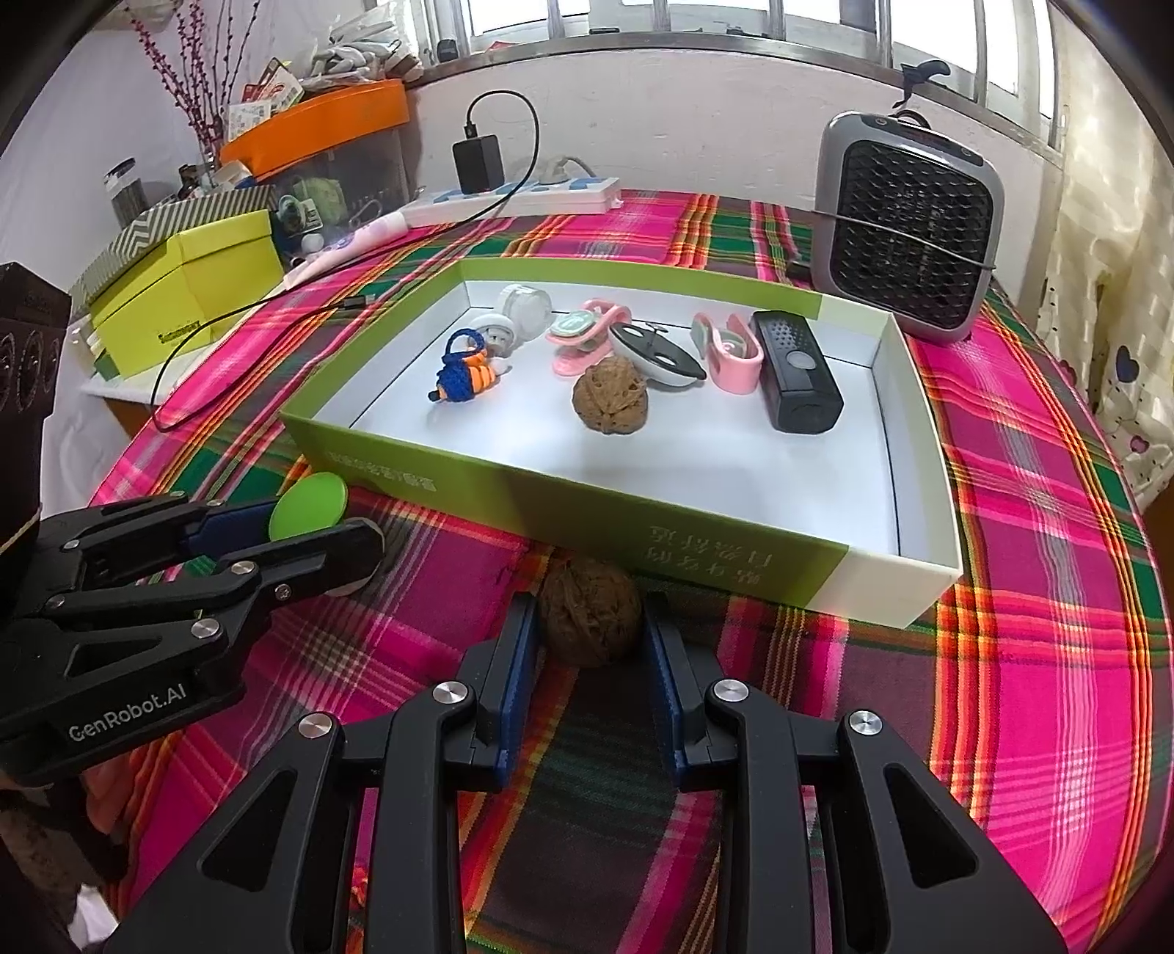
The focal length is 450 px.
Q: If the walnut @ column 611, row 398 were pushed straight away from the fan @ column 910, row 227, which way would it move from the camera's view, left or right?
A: left
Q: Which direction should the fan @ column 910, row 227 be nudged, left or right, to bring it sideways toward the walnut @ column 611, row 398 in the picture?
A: left
